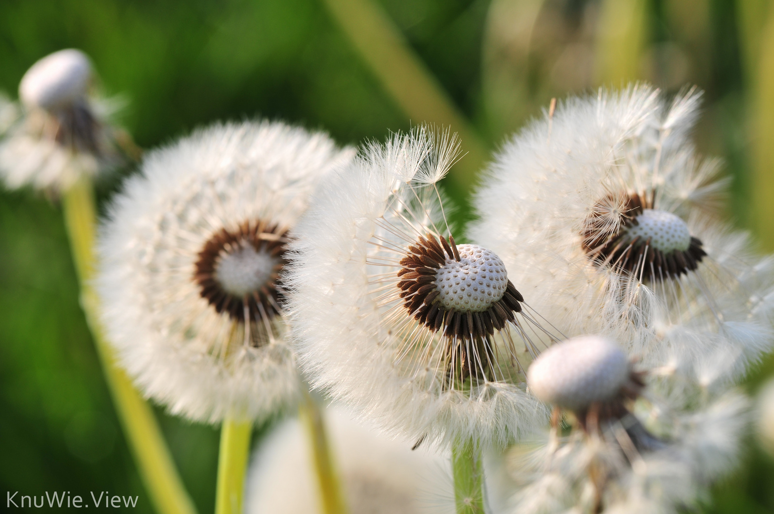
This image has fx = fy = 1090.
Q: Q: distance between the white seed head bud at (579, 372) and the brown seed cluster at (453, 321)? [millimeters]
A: ~28 millimeters
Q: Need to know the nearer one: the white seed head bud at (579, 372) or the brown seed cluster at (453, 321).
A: The white seed head bud
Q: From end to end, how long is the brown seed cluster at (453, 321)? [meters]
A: ~0.021 meters
